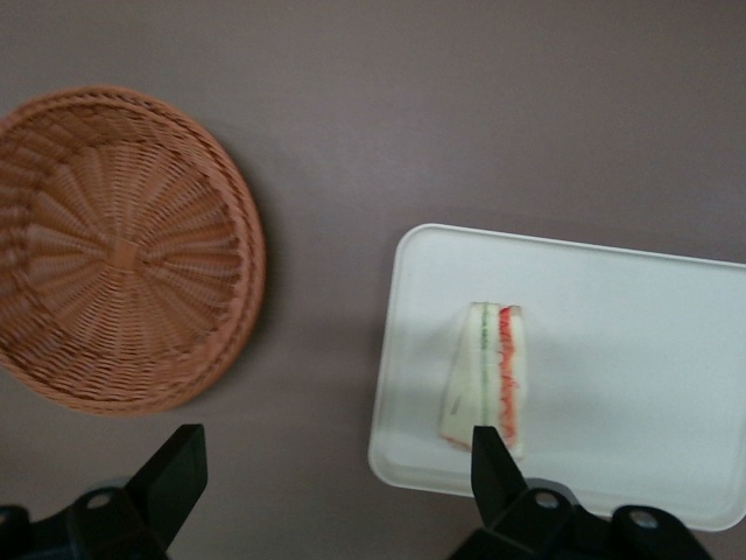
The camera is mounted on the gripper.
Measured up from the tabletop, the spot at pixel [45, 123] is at 0.044 m.
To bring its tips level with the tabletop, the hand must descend 0.285 m.
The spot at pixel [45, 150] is 0.028 m above the tabletop.
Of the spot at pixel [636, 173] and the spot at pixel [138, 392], the spot at pixel [636, 173] is lower.
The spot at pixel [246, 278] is 0.058 m above the tabletop.
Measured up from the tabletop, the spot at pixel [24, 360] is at 0.043 m.
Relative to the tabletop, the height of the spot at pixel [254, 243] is 0.059 m.
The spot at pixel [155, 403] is 0.055 m above the tabletop.
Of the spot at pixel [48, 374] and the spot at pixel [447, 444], the spot at pixel [48, 374] is higher.
